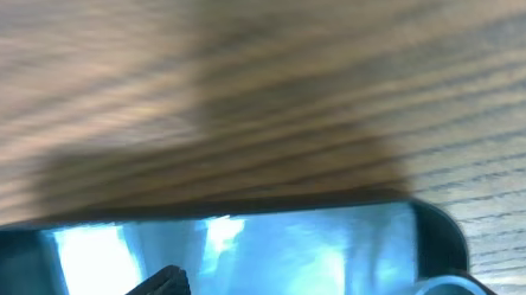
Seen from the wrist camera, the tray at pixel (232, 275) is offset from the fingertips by 3.9 centimetres left.
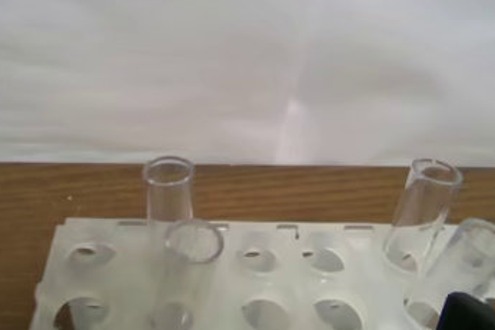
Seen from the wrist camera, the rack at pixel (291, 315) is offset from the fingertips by 2.6 centimetres right.
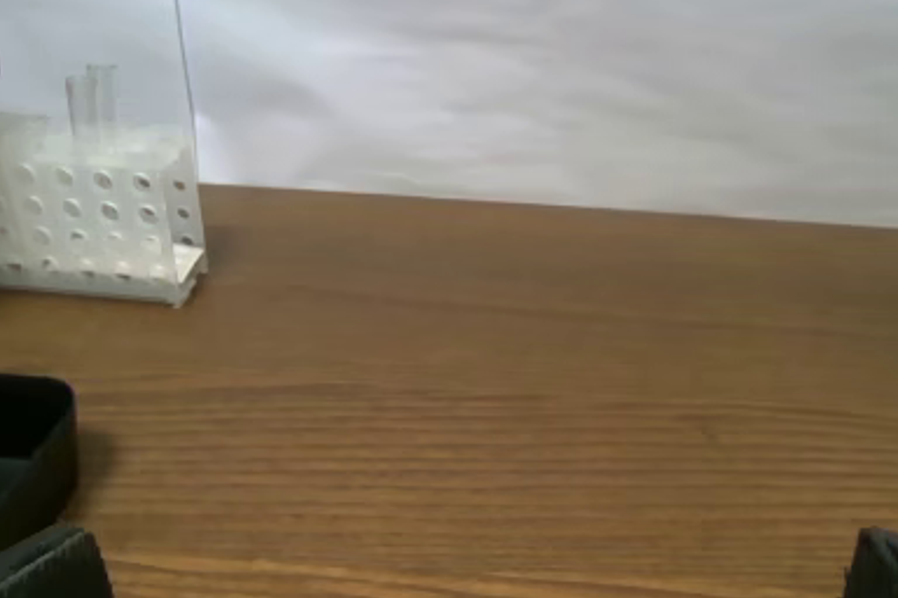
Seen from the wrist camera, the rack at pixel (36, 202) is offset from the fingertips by 26.0 centimetres left.
